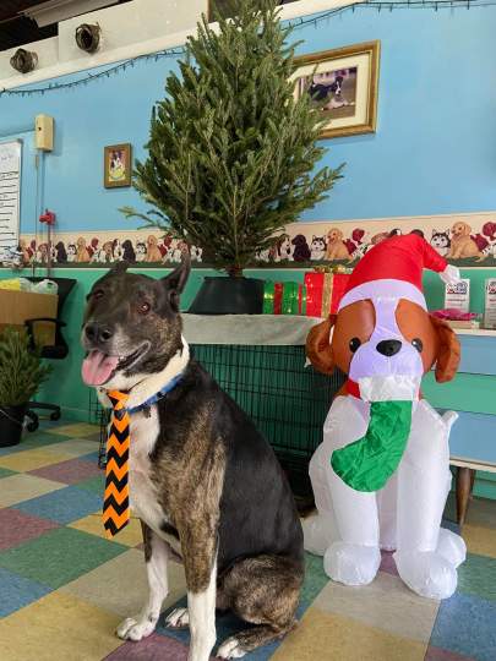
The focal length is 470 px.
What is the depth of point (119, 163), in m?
3.811
